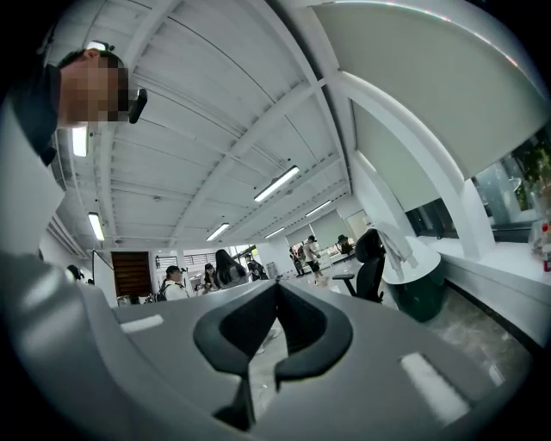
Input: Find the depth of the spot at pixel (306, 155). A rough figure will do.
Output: Roughly 249 centimeters.
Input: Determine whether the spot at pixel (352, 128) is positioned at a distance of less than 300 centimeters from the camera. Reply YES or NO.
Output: YES.
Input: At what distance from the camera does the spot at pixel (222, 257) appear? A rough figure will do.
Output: Roughly 158 centimeters.
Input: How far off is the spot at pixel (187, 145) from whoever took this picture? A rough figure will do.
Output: Roughly 140 centimeters.
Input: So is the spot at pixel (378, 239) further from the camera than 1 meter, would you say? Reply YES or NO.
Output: NO.
